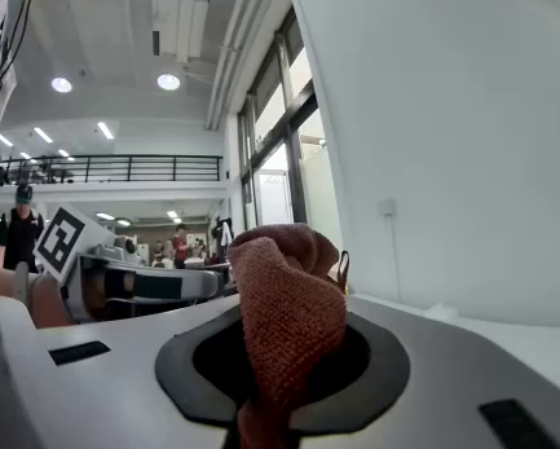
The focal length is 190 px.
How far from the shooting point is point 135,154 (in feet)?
14.61

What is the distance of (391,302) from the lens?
3.089 ft

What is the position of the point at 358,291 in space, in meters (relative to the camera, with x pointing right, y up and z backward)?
(0.476, -0.420, -1.143)

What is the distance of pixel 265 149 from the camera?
3014 mm

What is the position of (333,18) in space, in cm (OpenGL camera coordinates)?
(41.4, 157.4, -99.5)

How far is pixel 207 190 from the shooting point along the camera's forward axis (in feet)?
15.98

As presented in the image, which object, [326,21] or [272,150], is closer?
[326,21]

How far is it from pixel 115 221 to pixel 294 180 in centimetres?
532.8

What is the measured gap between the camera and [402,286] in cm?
87.8

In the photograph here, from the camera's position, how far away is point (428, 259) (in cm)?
75.1

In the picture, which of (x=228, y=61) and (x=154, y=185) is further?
(x=154, y=185)

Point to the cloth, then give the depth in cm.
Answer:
[286,318], 7.3 cm

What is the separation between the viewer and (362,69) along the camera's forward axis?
35.22 inches

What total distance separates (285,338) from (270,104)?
3.79 m

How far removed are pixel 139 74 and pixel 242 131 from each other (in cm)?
305.8

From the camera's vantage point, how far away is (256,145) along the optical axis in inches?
143.56

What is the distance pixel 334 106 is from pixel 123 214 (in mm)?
5980
